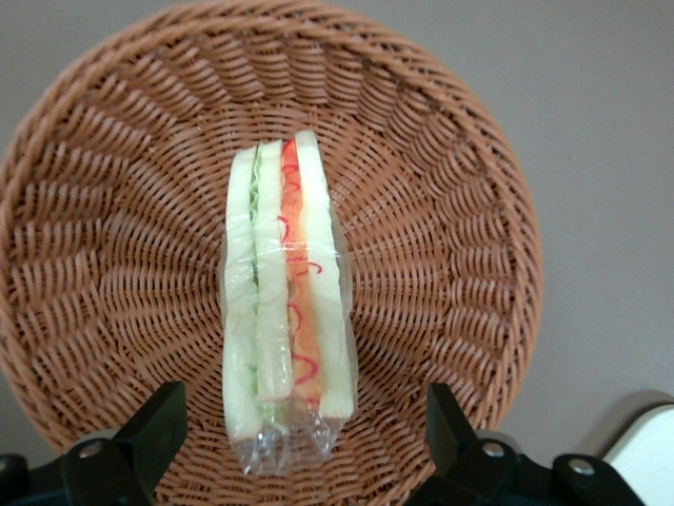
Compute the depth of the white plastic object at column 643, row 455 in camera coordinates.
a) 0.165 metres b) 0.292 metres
b
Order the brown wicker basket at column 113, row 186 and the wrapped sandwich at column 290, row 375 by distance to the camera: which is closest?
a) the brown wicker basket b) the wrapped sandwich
b
